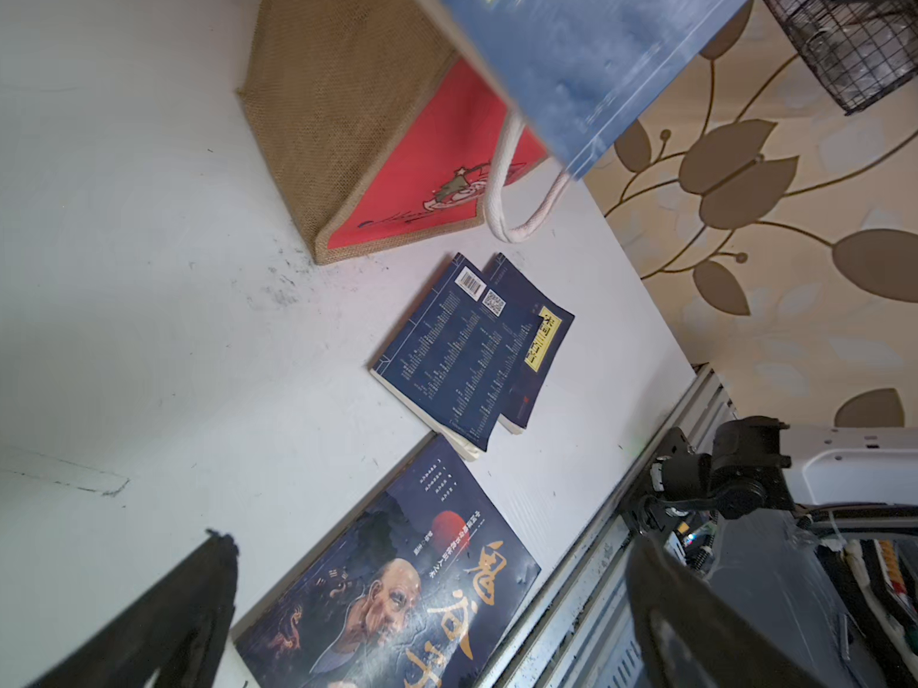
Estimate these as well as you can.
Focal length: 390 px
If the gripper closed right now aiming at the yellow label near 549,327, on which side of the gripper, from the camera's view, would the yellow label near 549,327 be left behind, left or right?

right

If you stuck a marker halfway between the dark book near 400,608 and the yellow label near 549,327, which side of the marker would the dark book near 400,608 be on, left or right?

left

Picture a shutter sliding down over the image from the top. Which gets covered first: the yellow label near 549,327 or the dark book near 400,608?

the yellow label

